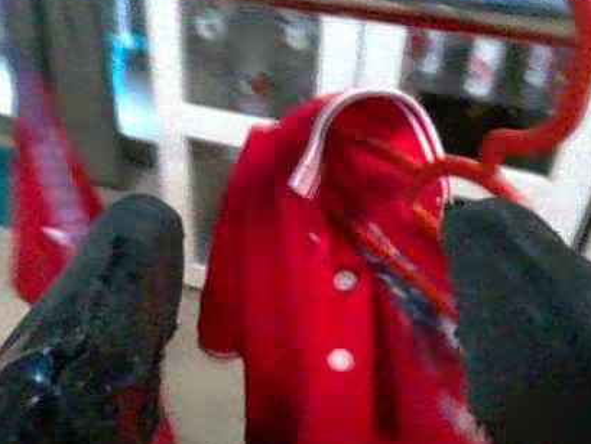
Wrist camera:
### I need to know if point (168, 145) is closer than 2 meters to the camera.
Yep.

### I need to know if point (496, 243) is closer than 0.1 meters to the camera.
Yep.

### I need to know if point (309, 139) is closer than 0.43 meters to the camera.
Yep.

